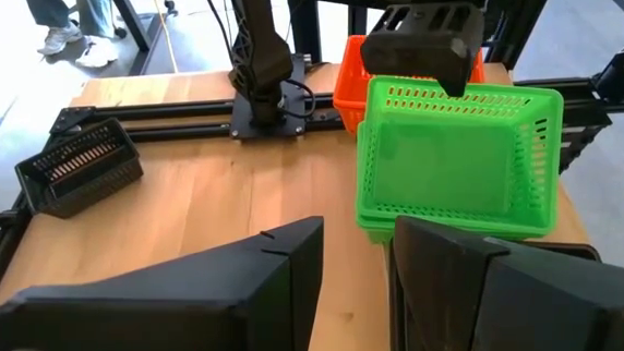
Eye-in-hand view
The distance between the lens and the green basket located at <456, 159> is 329 mm.
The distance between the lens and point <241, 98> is 665 mm.
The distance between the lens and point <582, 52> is 1745 mm.
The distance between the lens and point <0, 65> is 2304 mm.
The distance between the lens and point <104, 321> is 41 mm.
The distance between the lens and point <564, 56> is 1742 mm.
